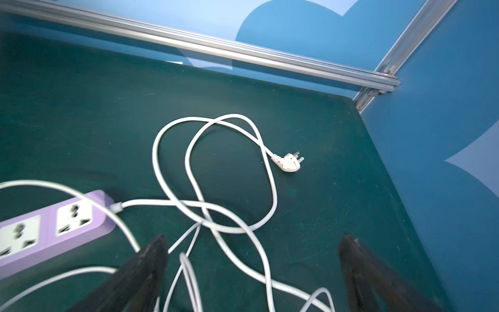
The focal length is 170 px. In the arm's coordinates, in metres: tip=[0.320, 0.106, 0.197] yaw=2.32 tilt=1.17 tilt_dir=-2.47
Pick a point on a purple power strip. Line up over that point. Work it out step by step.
Purple power strip: at (51, 227)
Where the gripper would land: (227, 280)
Gap right in the picture ≈ -0.218 m
Gap up in the picture ≈ 0.042 m
Picture right, in the arm's axes = (cos(yaw), sin(yaw)) = (cos(2.32), sin(2.32)) = (-0.681, 0.732)
Picture up, in the arm's axes = (-sin(yaw), cos(yaw)) = (-0.732, -0.681)
Move = gap right · picture right + gap up · picture up = -0.218 · (-0.681, 0.732) + 0.042 · (-0.732, -0.681) = (0.118, -0.188) m
Target = tip + move = (0.320, 0.106) + (0.118, -0.188) = (0.438, -0.082) m
Distance to move = √(0.118² + (-0.188)²) = 0.222 m
Lined up to begin with (within 0.02 m)? 0.222 ≥ 0.02, so no
